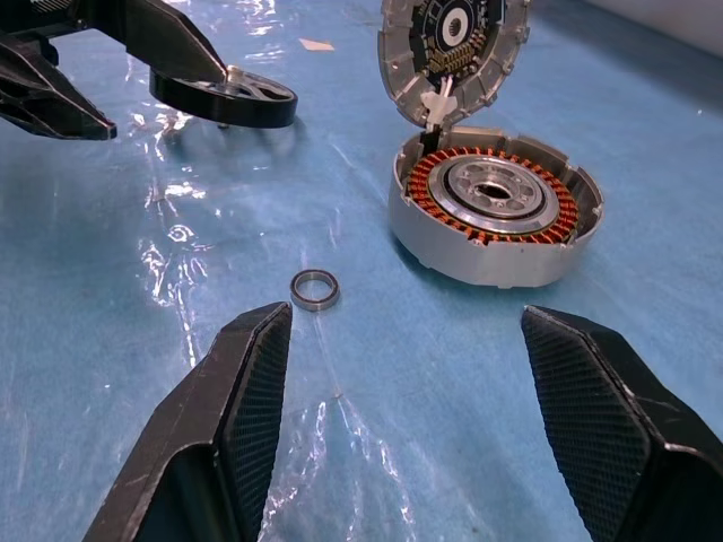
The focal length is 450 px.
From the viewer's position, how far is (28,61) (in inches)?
6.48

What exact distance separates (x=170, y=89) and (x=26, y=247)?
0.105m

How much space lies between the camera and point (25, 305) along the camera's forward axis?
0.182 metres

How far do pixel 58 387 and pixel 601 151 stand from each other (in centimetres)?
36.2

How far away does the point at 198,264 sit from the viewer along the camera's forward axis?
206mm

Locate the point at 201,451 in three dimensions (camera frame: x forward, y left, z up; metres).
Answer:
(0.060, 0.021, -0.024)

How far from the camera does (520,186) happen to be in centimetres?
20.8

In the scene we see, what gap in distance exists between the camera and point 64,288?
19.0 centimetres

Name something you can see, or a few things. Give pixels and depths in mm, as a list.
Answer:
- spoked rotor [227, 97]: 232 mm

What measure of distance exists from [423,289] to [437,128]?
0.273ft

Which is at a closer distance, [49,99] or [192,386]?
[192,386]

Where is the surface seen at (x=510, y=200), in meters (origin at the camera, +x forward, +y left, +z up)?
(0.201, -0.069, 0.033)

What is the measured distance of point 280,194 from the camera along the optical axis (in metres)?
0.250

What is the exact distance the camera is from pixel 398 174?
21.1 cm

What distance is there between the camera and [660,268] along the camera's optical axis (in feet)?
0.792

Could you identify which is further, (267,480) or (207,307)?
(207,307)

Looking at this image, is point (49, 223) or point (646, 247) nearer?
point (49, 223)

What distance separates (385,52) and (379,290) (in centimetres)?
10.4
